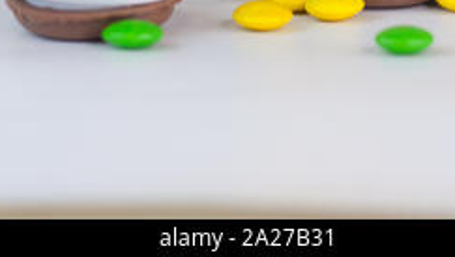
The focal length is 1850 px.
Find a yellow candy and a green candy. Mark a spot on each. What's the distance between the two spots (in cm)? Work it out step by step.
Yellow candy: pixel (261, 15), depth ≈ 41.8 cm
Green candy: pixel (132, 34), depth ≈ 40.4 cm
Gap in the image plane ≈ 2.9 cm
Depth gap = 41.8 - 40.4 = 1.4 cm
Distance = sqrt(gap in the image plane^2 + depth gap^2) = sqrt(2.9^2 + 1.4^2) = 3.2 cm
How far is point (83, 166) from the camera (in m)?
0.36
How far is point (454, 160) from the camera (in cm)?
36.5
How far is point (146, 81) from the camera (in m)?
0.39
